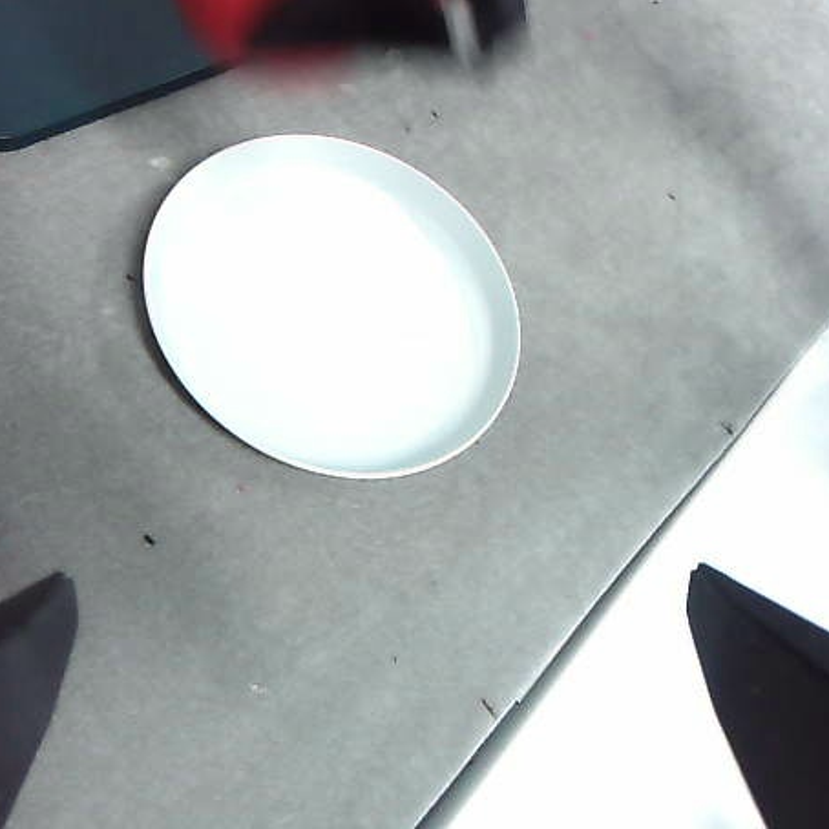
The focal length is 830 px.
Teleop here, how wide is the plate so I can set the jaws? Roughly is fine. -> The true width of the plate is 19 cm.
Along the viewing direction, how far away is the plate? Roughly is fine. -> In this image, the depth of the plate is roughly 41 cm.
